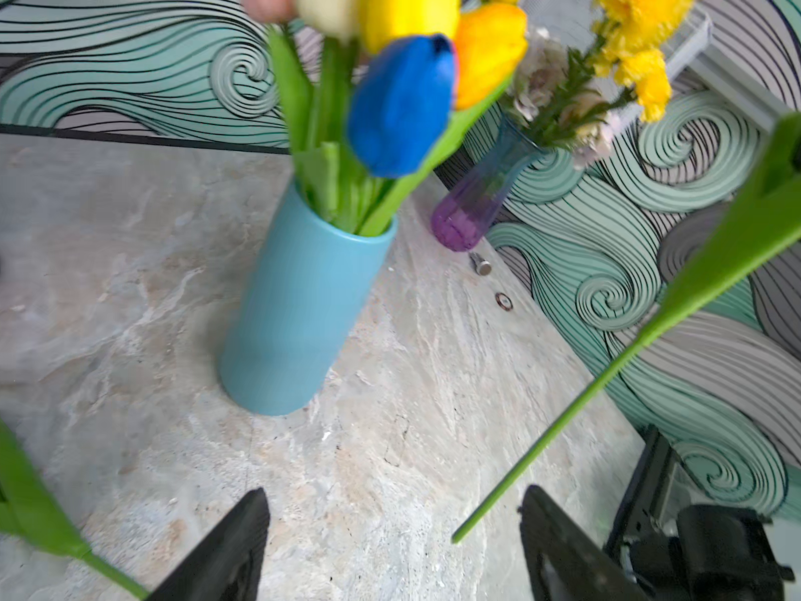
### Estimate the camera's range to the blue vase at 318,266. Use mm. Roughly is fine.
204 mm.

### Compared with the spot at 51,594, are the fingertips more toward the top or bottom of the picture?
Top.

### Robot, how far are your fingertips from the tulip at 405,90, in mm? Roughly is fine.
112 mm.

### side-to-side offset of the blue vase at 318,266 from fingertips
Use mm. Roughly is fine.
Left: 46 mm.

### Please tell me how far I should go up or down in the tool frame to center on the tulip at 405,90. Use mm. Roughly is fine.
Up: 97 mm.

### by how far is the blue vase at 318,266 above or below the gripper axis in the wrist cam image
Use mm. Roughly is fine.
Up: 16 mm.

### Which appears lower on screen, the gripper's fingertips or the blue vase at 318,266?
The gripper's fingertips.

